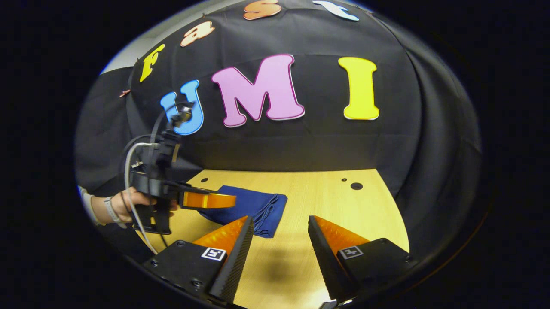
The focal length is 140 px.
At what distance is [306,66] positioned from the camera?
1.253 feet

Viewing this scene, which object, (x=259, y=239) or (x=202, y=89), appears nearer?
(x=259, y=239)

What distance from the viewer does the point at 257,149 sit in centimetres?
67.4

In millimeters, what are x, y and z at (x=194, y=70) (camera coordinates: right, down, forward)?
(-394, -479, 440)

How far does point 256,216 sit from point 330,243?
39.6 centimetres

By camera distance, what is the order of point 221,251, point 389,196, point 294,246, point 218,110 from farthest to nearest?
point 218,110, point 389,196, point 294,246, point 221,251

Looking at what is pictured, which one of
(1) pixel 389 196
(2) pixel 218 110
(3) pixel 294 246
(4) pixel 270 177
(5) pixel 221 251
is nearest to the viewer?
(5) pixel 221 251

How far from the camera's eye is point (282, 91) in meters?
0.46

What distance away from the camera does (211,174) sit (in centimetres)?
86.2

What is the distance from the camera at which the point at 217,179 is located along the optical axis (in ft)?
2.62

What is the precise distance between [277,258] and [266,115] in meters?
0.57

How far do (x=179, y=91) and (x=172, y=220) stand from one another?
74.7cm

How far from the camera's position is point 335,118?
18.91 inches

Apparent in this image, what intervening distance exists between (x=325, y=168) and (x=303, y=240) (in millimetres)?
443

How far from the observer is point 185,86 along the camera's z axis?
49.3 centimetres

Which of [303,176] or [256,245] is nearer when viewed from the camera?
[256,245]

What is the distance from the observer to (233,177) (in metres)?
0.78

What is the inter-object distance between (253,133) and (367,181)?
1.981ft

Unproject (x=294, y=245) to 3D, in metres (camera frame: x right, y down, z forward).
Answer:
(0.054, 0.292, 0.323)

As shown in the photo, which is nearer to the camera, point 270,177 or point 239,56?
point 239,56

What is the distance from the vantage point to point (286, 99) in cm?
47.4

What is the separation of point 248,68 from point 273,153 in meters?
0.46

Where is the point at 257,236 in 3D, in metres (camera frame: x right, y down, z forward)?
(-0.058, 0.286, 0.373)
